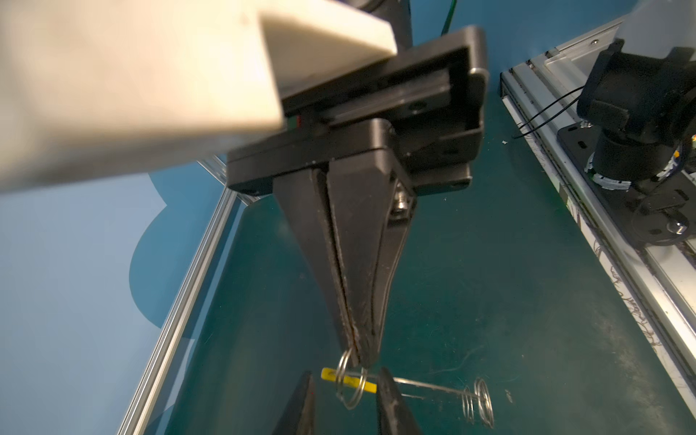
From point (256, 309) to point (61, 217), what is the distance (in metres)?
0.360

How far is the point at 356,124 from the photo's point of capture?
0.086 meters

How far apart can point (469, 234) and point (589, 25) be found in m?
0.442

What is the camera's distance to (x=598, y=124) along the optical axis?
0.258 m

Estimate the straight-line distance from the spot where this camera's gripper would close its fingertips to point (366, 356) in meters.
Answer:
0.014

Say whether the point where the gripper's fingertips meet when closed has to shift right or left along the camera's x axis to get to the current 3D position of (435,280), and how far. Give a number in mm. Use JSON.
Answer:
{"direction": "right", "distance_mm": 138}

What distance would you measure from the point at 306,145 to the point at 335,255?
4.2 cm

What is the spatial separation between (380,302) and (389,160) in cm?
5.2

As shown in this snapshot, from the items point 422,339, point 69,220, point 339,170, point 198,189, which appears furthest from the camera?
point 198,189

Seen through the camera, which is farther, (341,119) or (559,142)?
(559,142)

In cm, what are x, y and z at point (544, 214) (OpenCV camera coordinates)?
(27.6, -3.3, 33.2)

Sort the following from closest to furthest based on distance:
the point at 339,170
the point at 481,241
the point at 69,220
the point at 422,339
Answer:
the point at 339,170
the point at 422,339
the point at 481,241
the point at 69,220

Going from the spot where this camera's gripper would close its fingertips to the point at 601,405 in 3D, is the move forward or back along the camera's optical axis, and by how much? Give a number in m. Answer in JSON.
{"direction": "forward", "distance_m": 0.130}

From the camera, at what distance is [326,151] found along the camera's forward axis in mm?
91

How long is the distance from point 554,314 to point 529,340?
40mm

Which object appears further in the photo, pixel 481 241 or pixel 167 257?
pixel 167 257

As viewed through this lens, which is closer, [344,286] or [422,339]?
[344,286]

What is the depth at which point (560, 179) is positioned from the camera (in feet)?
1.136

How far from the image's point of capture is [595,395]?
0.229m

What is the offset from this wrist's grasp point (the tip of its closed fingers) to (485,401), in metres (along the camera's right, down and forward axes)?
(0.156, 0.112, 0.169)

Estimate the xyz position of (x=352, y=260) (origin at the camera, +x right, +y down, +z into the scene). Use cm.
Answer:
(0.4, 0.8, 9.4)

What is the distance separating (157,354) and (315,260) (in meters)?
0.547

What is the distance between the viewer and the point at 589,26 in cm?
44.2

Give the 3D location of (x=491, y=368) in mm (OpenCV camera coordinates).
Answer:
(169, 136, 276)

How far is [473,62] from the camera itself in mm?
71

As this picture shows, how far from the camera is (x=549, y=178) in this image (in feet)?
1.157

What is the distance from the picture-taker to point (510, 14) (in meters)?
0.432
